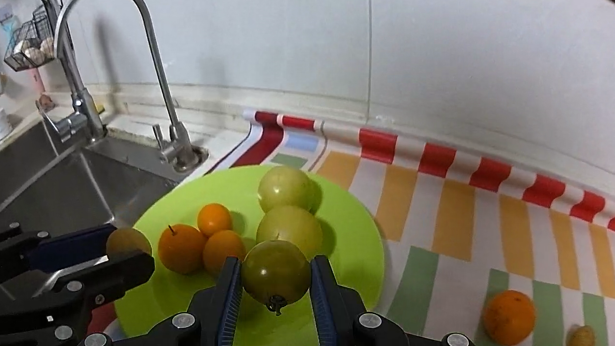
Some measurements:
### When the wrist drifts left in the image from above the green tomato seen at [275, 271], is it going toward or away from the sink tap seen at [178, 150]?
toward

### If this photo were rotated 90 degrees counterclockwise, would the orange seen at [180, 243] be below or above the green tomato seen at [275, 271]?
below

